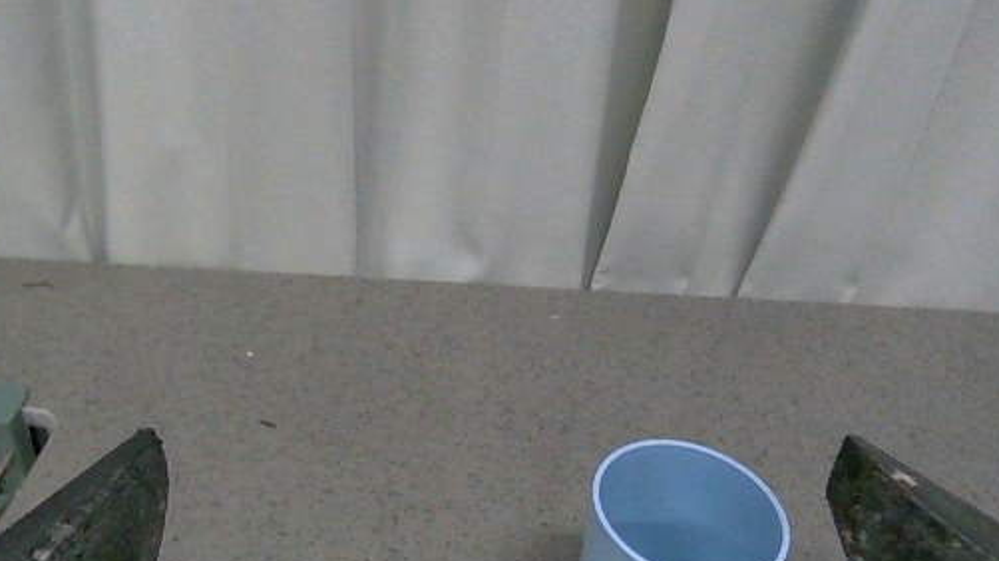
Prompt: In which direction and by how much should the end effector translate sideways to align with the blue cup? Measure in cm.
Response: Roughly 11.8 cm to the right.

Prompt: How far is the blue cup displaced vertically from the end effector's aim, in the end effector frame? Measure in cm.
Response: Roughly 20.9 cm down.

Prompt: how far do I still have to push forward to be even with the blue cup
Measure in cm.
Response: Around 19.2 cm to go.

